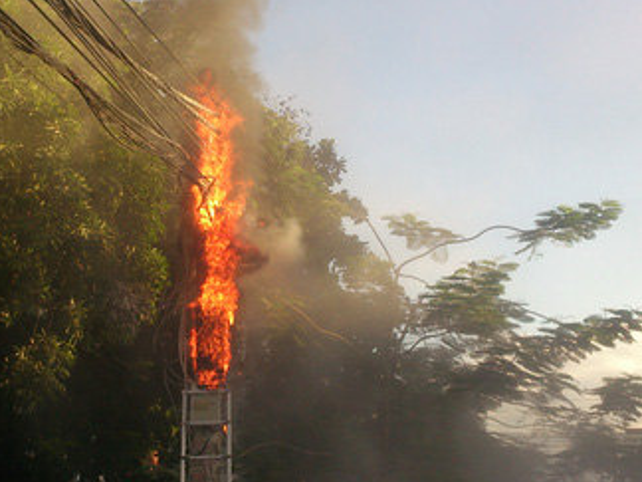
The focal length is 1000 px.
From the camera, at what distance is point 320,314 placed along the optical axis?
1101 inches

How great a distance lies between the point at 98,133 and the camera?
53.9 ft

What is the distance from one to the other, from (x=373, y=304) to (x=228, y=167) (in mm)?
12581

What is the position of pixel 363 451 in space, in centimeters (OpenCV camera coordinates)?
(116, 584, 2824)

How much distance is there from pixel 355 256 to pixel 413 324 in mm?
3073

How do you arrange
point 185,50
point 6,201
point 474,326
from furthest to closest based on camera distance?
point 474,326, point 185,50, point 6,201

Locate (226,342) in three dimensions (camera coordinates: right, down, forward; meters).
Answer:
(-1.43, 1.53, 15.09)

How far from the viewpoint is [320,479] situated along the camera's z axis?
29.2 metres

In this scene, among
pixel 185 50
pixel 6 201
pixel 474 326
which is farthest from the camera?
pixel 474 326

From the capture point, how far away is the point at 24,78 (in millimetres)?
13855

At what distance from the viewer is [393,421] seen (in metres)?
27.1

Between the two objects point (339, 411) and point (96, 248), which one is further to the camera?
point (339, 411)

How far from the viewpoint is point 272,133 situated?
81.8ft

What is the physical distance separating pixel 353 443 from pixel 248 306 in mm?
7312

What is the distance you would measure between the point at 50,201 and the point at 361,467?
1611cm

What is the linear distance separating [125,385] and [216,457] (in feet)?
26.3

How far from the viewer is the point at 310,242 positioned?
94.9 ft

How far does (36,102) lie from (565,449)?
1991 cm

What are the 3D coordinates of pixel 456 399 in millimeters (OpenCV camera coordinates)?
(3566, 4193, 27059)

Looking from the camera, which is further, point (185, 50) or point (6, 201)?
point (185, 50)

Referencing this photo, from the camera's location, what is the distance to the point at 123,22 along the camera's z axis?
2127 centimetres

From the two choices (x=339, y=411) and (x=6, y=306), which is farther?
(x=339, y=411)

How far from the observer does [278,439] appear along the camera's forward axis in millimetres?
28361
